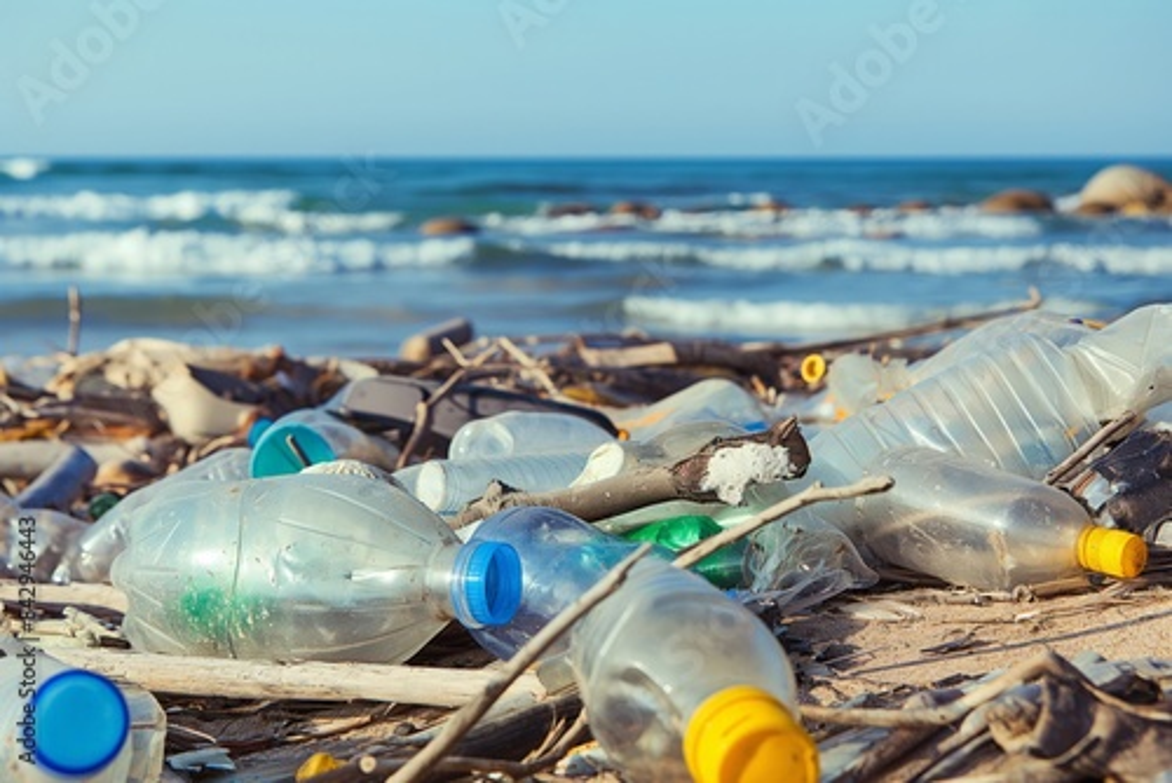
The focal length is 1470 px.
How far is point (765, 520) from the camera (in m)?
1.615
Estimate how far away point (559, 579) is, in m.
2.182
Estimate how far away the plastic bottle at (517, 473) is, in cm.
294.1
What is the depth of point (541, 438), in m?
3.430
